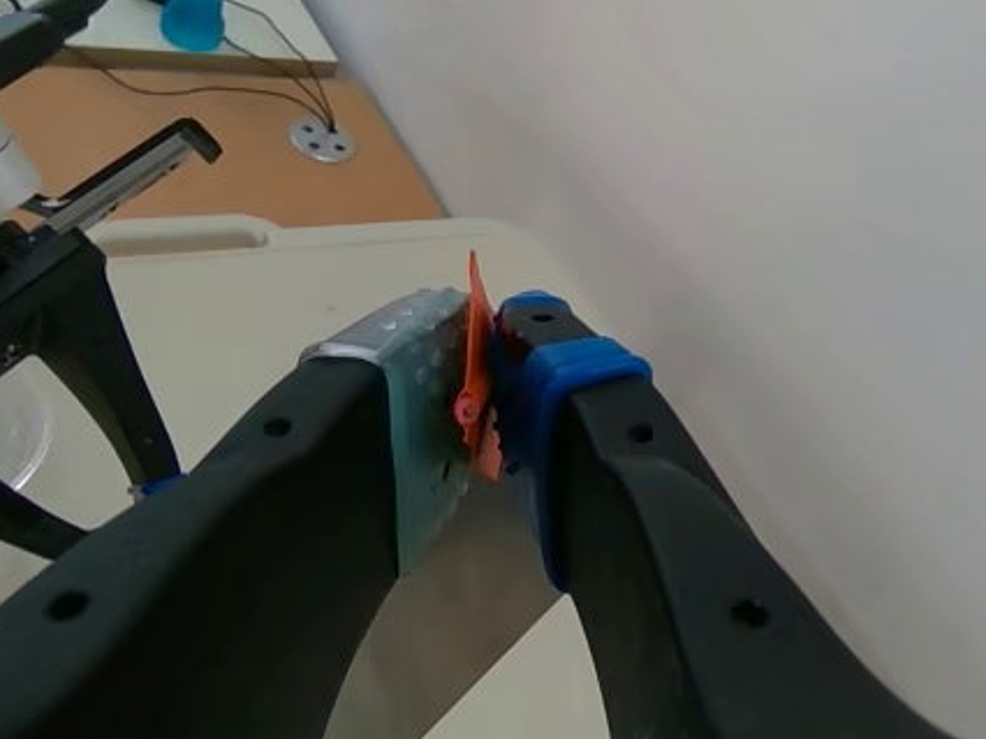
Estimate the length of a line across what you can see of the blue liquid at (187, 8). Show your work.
Real span ≈ 6.3 cm
Edge pixels: (163, 8), (221, 8)
Apparent span = 221 − 163 = 58 px
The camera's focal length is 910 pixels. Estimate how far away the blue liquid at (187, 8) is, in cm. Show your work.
Distance from the camera = focal length × real span / apparent span = 910 × 6.3 / 58 = 98.8 cm
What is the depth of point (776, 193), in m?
0.709
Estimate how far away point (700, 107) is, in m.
0.754
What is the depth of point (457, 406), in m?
0.123
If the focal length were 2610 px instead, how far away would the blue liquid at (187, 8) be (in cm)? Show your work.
Distance from the camera = focal length × real span / apparent span = 2610 × 6.3 / 58 = 283.5 cm
